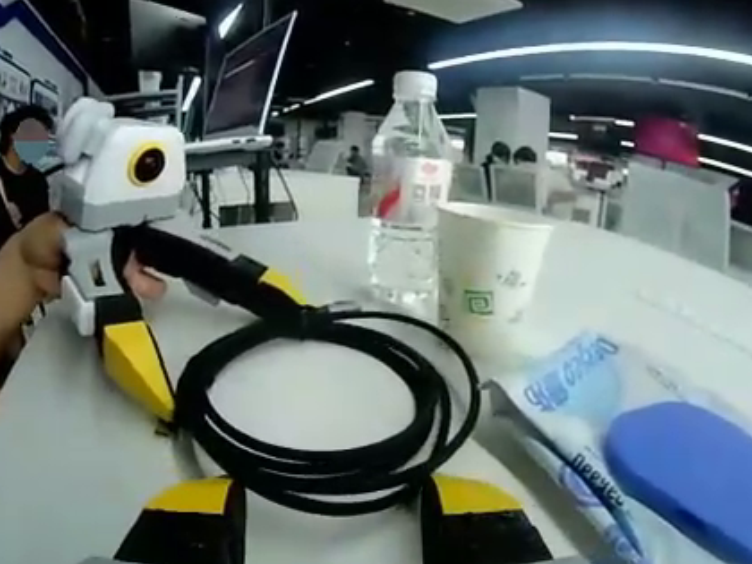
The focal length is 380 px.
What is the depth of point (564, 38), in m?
2.674
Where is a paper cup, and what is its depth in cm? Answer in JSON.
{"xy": [493, 246], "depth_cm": 18.7}
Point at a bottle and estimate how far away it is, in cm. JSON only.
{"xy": [412, 153], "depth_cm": 24.8}
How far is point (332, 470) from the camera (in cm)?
13.2
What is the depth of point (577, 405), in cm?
14.3
